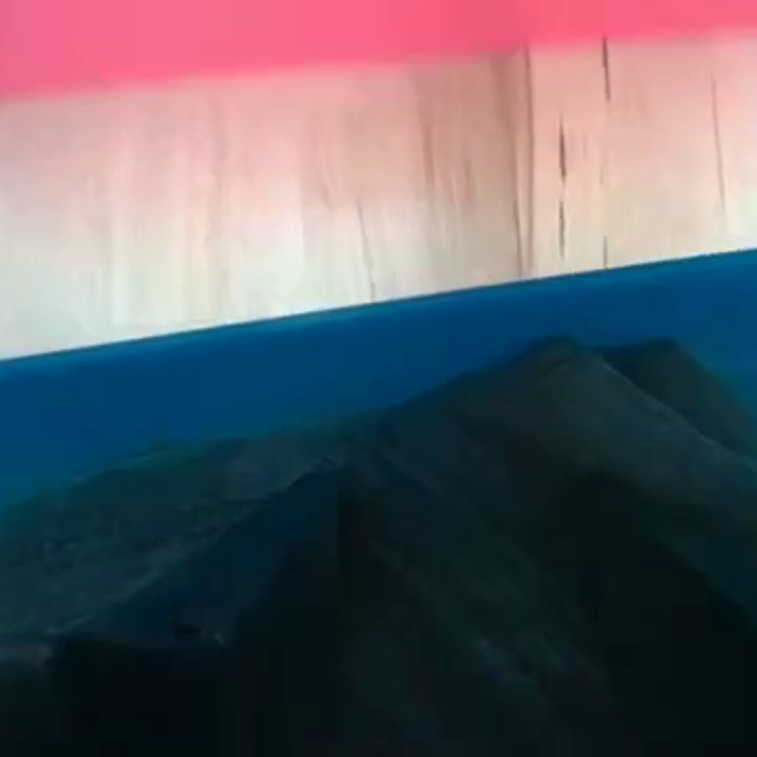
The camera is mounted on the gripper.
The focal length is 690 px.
Q: The dark grey hat at <530, 524>, left of the hand or right of it?
A: right
Q: How far is it, along the gripper's heading, from the fingertips to the dark grey hat at <530, 524> in millimetres? Just the number.
A: 17
